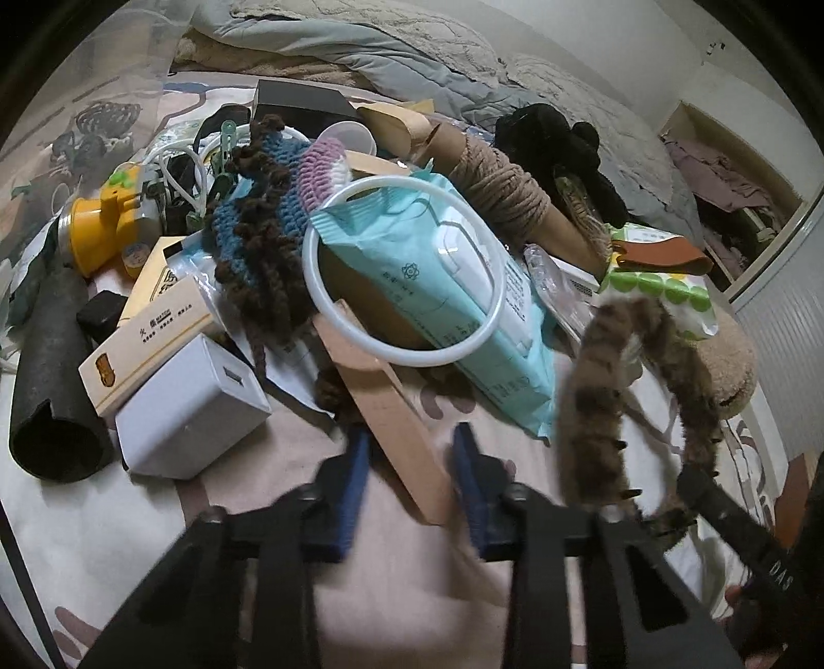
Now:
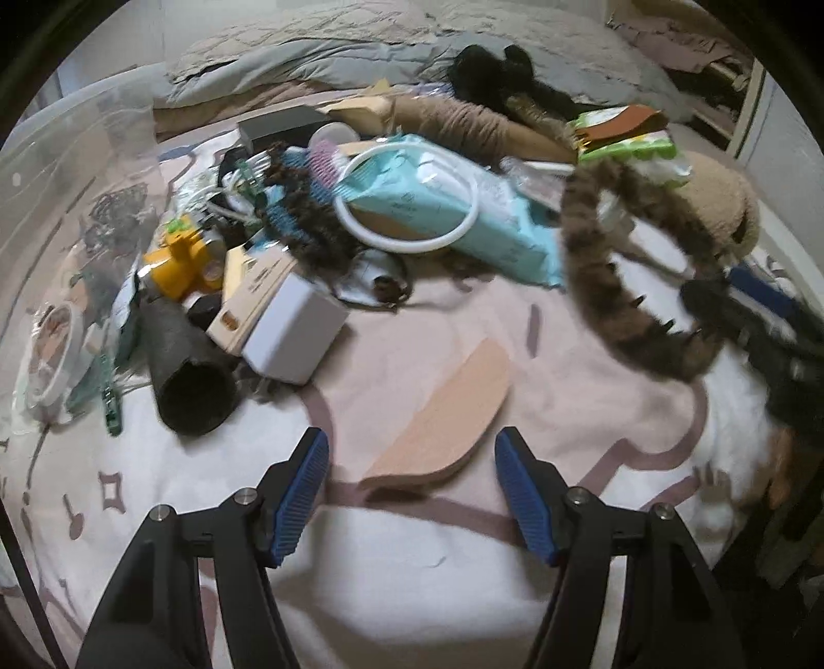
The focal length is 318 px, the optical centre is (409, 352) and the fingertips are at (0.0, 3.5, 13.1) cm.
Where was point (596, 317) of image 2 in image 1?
[575, 493]
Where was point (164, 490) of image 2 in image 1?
[18, 534]
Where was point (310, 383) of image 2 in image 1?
[197, 480]
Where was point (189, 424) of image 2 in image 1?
[47, 468]
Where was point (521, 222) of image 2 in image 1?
[533, 346]
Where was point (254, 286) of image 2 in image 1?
[147, 332]
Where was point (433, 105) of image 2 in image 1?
[479, 150]
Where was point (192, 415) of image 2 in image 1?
[52, 460]
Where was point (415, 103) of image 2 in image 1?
[462, 138]
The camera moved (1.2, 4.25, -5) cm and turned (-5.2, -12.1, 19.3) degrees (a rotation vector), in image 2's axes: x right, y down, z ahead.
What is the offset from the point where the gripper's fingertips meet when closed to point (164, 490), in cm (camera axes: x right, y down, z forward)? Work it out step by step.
In image 1: (18, 534)
Lens distortion: too large to triangulate
Depth by eye ≈ 11.5 cm
Right of the camera ≈ -12.6 cm
Down from the camera ≈ 7.1 cm
Offset = (right, down, depth) − fingertips = (-12.6, 7.1, 11.5) − (0.0, 3.5, 13.1) = (-12.6, 3.6, -1.6) cm
Between the fingers? no
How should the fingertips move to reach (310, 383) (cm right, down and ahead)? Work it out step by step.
In image 1: (197, 480)
Lens distortion: too large to triangulate
Depth by eye ≈ 15.6 cm
Right of the camera ≈ -5.0 cm
Down from the camera ≈ 1.6 cm
Offset = (right, down, depth) − fingertips = (-5.0, 1.6, 15.6) − (0.0, 3.5, 13.1) = (-5.0, -1.9, 2.5) cm
Between the fingers? no
